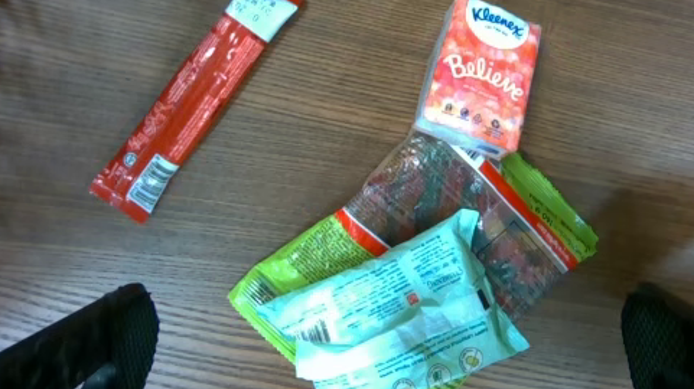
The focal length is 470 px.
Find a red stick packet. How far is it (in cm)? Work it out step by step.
Position in the image: (129, 185)
Edges: (173, 77), (219, 110)
Apparent size = sqrt((219 - 173)**2 + (110 - 77)**2) = 57 px
Physical size ~ 2.9 cm
Distance = focal length * physical size / apparent size = 470 * 2.9 / 57 = 23.9 cm
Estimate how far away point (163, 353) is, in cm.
27.1
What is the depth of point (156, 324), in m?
0.10
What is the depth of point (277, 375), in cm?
28.1
